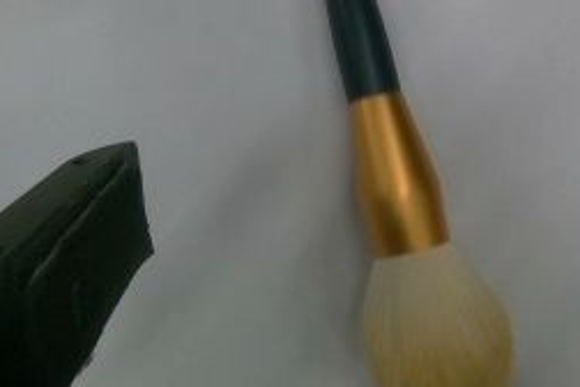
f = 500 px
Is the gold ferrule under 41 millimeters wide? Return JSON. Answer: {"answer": true}
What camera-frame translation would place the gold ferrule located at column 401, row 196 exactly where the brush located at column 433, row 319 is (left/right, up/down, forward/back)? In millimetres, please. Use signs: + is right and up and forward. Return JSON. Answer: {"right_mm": 6, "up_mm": -29, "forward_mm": -14}
